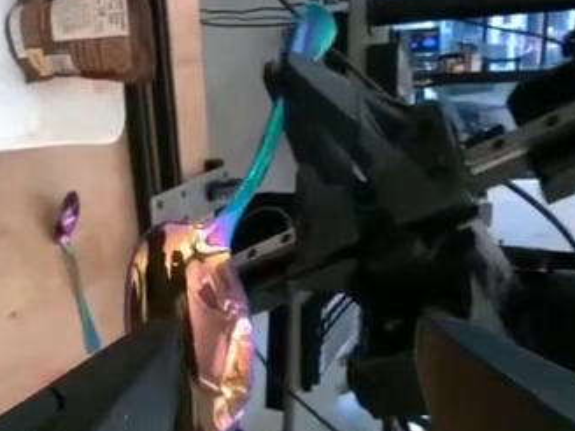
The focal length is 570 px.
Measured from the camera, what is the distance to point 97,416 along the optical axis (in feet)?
0.211

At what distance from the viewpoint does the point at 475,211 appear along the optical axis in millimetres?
224

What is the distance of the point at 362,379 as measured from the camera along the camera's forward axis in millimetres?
218

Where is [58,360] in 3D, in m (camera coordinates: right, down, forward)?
(-0.212, 0.134, 0.505)

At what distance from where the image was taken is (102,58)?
1.348 feet

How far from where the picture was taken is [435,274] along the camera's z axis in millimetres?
237

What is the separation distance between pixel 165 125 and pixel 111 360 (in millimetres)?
575

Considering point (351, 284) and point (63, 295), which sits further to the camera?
point (63, 295)

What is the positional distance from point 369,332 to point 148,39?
11.02 inches

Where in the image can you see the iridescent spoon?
(214, 340)

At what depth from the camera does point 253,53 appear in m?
2.756

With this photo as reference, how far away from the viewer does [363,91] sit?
0.743ft

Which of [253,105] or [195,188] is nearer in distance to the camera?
[195,188]

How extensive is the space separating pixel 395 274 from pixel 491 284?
4.1 cm

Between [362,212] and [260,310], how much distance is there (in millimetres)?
72

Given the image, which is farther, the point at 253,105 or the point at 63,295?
the point at 253,105

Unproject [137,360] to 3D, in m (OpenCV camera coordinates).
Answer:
(-0.022, 0.021, 0.081)

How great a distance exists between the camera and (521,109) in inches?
9.63
